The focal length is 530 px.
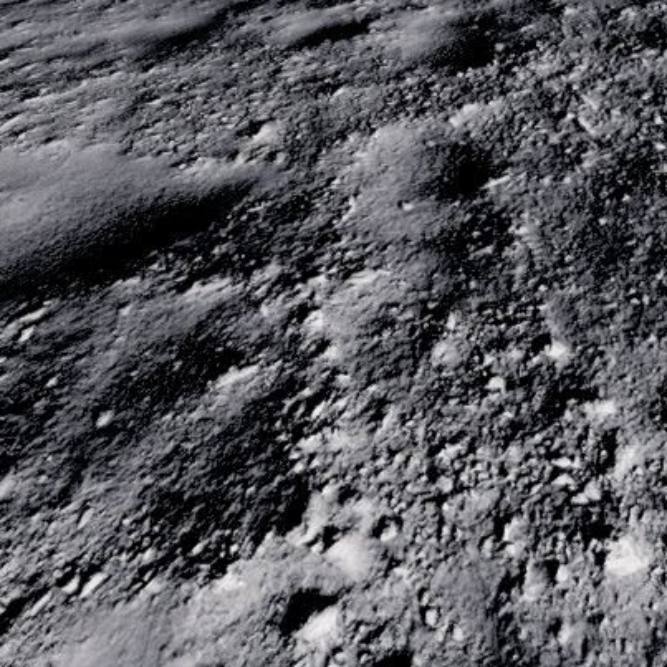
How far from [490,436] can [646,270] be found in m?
0.83

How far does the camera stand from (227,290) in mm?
1840

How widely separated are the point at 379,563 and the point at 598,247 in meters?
1.28

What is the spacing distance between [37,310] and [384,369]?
125 cm

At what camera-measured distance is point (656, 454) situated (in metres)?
1.35

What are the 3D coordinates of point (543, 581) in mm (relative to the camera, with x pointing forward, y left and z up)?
(1201, -433, -501)

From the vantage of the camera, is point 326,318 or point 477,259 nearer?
point 326,318

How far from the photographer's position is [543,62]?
2.82 meters

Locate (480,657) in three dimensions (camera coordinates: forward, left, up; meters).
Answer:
(1.13, -0.28, -0.61)

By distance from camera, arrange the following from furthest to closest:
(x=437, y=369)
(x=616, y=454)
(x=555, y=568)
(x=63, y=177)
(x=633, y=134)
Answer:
(x=63, y=177) > (x=633, y=134) > (x=437, y=369) > (x=616, y=454) > (x=555, y=568)

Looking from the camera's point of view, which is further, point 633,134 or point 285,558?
point 633,134

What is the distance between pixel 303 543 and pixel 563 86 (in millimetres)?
2510

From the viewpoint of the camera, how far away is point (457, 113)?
253 cm

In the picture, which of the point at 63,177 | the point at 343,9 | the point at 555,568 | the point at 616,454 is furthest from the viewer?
the point at 343,9

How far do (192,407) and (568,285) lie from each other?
1.23 meters

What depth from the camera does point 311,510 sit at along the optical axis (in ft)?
4.36

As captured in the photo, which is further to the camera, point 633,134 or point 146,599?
point 633,134

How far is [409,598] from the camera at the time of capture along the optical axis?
47.2 inches

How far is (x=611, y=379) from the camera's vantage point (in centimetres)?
149

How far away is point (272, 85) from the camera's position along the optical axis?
9.70 feet

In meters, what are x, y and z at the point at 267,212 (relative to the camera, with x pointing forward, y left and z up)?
(2.12, 0.27, 0.50)

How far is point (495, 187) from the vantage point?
2099mm

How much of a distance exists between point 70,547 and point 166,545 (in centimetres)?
23
